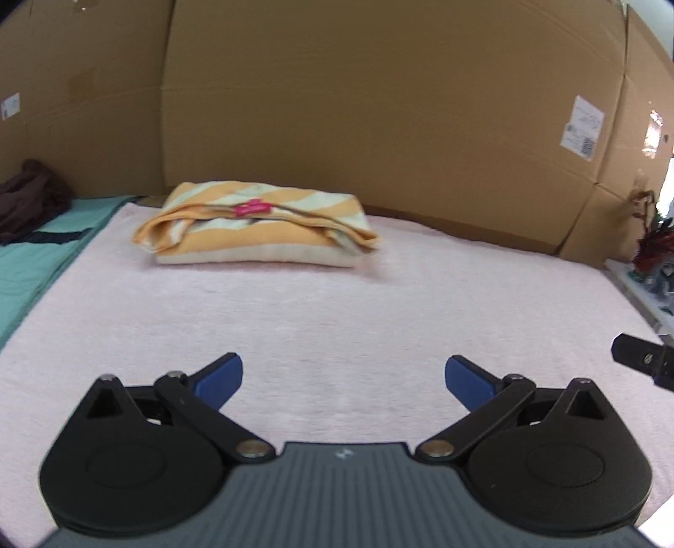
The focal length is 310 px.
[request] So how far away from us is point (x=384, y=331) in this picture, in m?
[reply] 0.248 m
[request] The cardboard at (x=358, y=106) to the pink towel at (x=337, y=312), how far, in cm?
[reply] 24.5 cm
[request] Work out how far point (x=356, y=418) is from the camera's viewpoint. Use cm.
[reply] 17.8 cm
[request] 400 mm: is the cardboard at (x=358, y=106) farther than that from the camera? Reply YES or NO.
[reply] NO
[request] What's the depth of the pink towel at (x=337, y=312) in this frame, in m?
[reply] 0.259 m
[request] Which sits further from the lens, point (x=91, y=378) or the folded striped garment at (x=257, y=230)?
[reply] the folded striped garment at (x=257, y=230)
